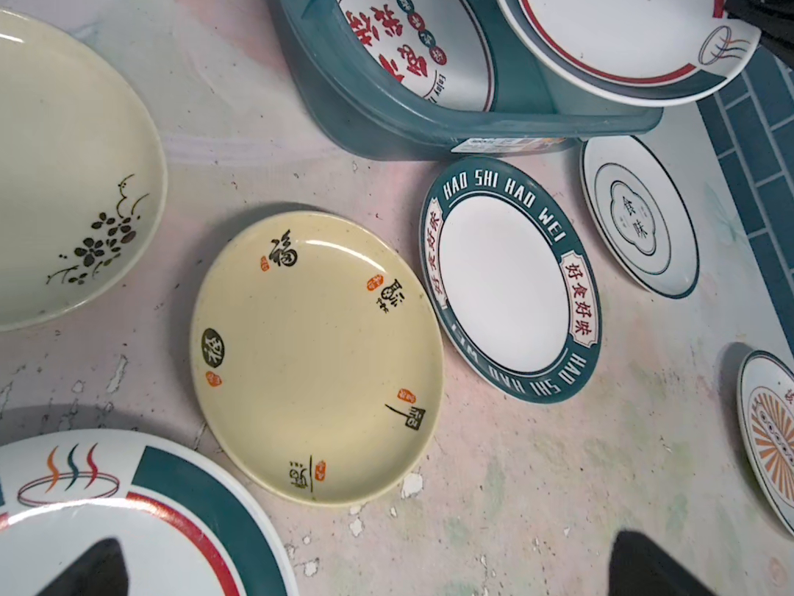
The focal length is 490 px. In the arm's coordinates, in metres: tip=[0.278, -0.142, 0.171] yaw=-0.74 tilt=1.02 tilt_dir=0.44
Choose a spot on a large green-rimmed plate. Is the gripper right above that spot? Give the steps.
Large green-rimmed plate: pixel (45, 553)
Going straight down, the gripper lands at: (184, 524)
Offset right in the picture ~ -0.050 m
Offset up in the picture ~ -0.009 m
Picture right, in the arm's axes = (cos(yaw), sin(yaw)) = (cos(-0.74), sin(-0.74)) = (0.738, -0.674)
Picture up, in the arm's axes = (-sin(yaw), cos(yaw)) = (0.674, 0.738)
Move = offset right * picture right + offset up * picture up = -0.050 * (0.738, -0.674) + (-0.009) * (0.674, 0.738) = (-0.043, 0.027) m
Goal = tip + move = (0.278, -0.142) + (-0.043, 0.027) = (0.235, -0.115) m
Distance to move = sqrt((-0.043)**2 + 0.027**2) = 0.051 m
Lined up (within 0.02 m)? 0.051 >= 0.02, so no
